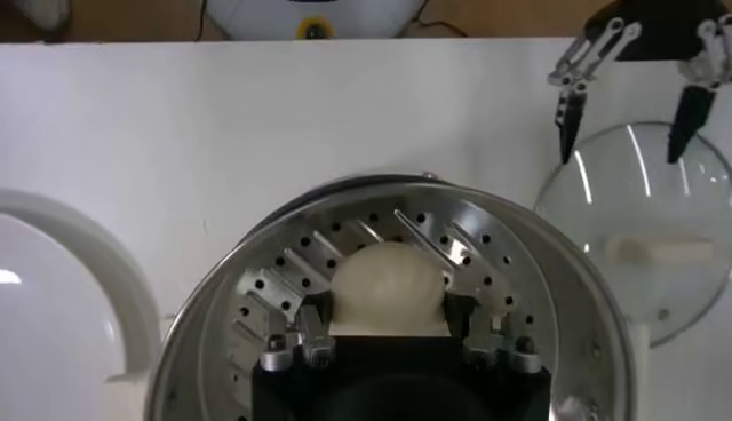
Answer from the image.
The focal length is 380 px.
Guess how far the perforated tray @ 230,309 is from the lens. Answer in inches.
10.3
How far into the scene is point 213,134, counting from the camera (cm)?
39.1
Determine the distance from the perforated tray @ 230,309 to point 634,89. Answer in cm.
49.6
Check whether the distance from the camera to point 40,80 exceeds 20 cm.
yes
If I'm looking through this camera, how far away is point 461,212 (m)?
0.277
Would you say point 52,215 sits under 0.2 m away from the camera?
no
